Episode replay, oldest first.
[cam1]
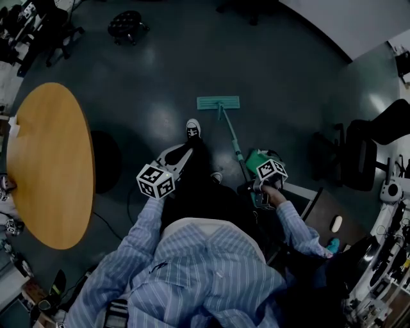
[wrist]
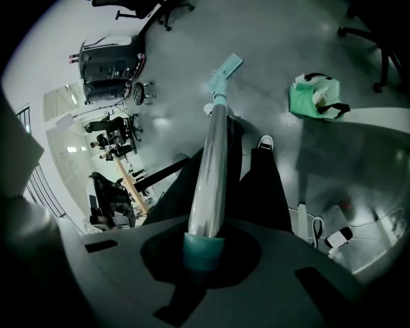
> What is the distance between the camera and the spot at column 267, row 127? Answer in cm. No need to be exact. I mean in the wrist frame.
59
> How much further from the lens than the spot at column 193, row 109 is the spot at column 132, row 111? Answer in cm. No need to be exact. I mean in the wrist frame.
97
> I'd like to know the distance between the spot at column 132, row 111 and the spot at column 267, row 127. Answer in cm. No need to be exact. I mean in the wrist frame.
279
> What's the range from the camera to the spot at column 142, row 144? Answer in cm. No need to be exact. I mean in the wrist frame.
214
